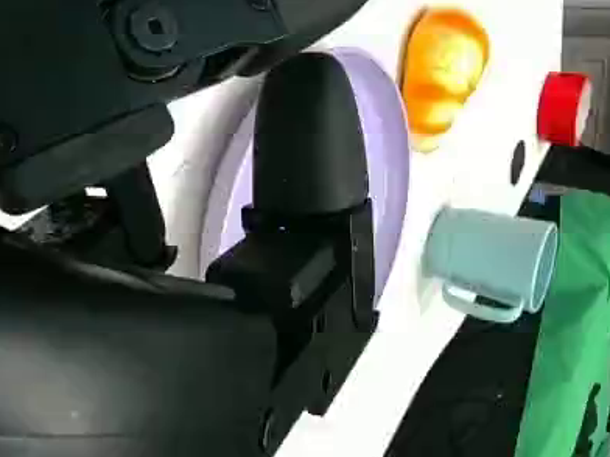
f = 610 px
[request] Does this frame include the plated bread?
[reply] No
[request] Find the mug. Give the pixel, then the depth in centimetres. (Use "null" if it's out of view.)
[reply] column 494, row 263, 52.0 cm
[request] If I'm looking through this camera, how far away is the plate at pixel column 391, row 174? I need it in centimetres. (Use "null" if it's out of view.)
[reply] 40.7 cm
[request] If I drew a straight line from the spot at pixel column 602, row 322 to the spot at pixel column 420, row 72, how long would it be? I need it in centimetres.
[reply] 84.3 cm
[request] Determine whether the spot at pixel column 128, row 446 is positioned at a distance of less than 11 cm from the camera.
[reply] Yes
